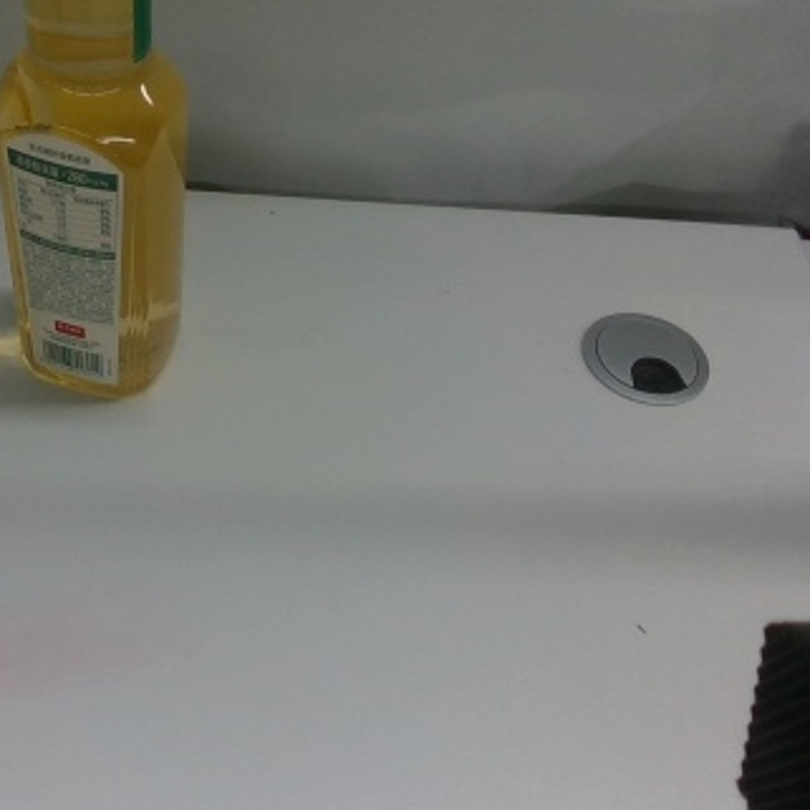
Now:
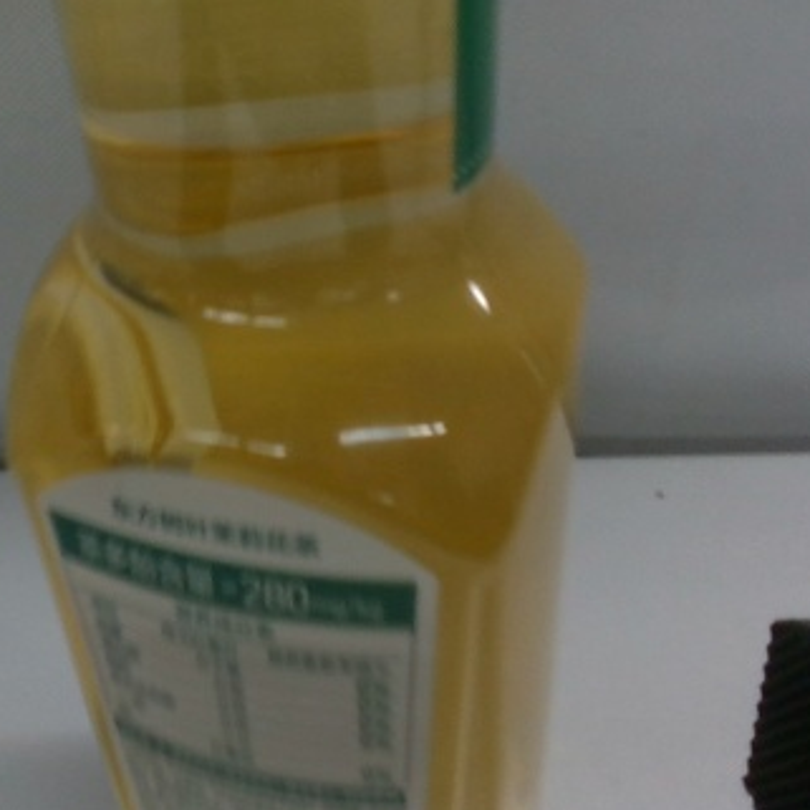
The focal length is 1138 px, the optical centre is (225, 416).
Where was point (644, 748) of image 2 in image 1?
[234, 308]
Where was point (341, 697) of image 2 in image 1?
[96, 215]
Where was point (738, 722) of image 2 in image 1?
[276, 302]
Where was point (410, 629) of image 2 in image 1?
[116, 190]
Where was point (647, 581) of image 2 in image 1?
[254, 247]
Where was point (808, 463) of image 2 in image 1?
[344, 203]
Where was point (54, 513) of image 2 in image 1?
[8, 148]
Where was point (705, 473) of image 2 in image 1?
[295, 203]
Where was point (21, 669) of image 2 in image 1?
out of view
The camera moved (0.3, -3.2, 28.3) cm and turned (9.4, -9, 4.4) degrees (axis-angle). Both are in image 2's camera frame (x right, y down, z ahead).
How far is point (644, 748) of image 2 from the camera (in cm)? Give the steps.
In image 1: (234, 308)
Lens distortion: small
Corrected for the turn = (234, 308) rotated by (-9.4, 9, -4.4) degrees = (413, 488)
Shift in y = 488 − 748 = -260 px
Pixels from centre = 488 − 416 = 72 px
Depth = (focal length × move down − pixels from centre × move ahead) ÷ shift = (1138 × (-3.2) − 72 × 28.3) ÷ (-260) = (-3641.6 − 2037.6) ÷ (-260) = -5679.2 ÷ (-260) = 21.8 cm
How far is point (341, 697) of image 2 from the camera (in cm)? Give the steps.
In image 1: (96, 215)
Lens distortion: small
Corrected for the turn = (96, 215) rotated by (-9.4, 9, -4.4) degrees = (269, 408)
Shift in y = 408 − 697 = -289 px
Pixels from centre = 408 − 416 = -8 px
Depth = (focal length × move down − pixels from centre × move ahead) ÷ shift = (1138 × (-3.2) − (-8) × 28.3) ÷ (-289) = (-3641.6 − (-226.4)) ÷ (-289) = -3415.2 ÷ (-289) = 11.8 cm
